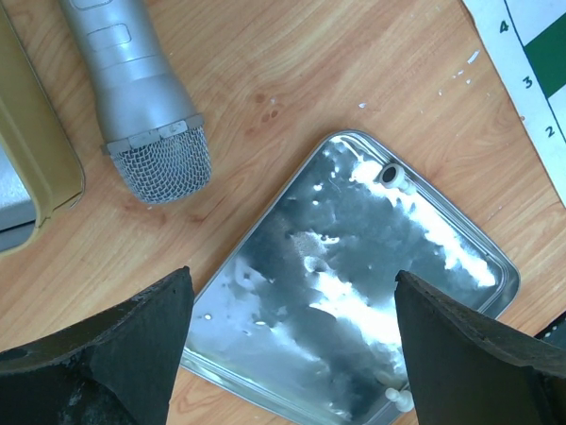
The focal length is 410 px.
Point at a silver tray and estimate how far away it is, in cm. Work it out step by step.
Position in the image: (294, 342)
Edges: (265, 408), (439, 193)
Size in pixels = √((439 − 265)² + (408 − 193)²) = 277 px
True size ≈ 19.5 cm
Distance from the camera = focal length × true size ÷ size in pixels = 410 × 19.5 ÷ 277 = 28.9 cm
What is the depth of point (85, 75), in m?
0.203
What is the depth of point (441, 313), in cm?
10.4
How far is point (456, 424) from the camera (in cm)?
9.4
